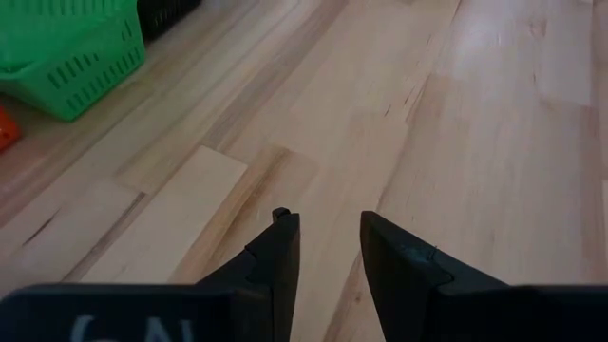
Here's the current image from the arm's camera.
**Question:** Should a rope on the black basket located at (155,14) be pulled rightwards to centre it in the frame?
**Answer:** Yes.

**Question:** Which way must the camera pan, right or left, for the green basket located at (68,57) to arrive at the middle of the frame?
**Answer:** Left.

